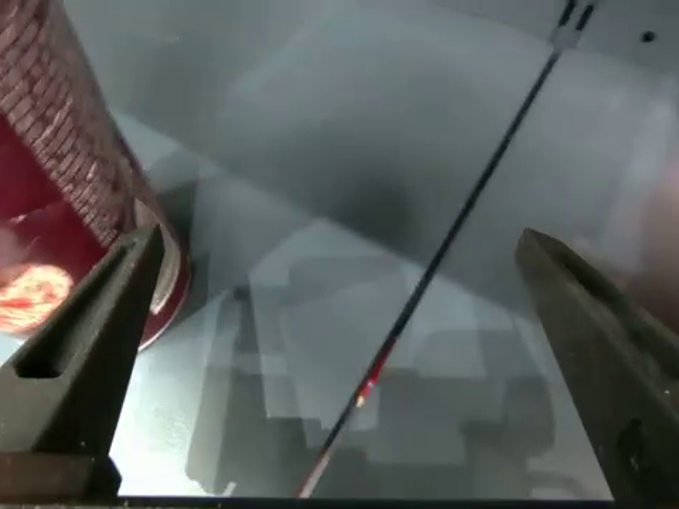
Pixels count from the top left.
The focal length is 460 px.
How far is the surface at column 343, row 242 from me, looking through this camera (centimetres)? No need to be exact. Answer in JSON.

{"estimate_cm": 18}

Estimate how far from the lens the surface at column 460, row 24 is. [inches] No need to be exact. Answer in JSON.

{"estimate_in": 9}

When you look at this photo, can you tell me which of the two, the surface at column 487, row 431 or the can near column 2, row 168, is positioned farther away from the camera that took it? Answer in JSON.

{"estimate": "surface at column 487, row 431"}

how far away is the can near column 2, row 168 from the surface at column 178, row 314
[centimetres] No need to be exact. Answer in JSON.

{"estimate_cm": 9}

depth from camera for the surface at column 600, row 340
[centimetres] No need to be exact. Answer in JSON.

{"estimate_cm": 9}

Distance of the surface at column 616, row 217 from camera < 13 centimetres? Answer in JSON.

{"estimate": false}

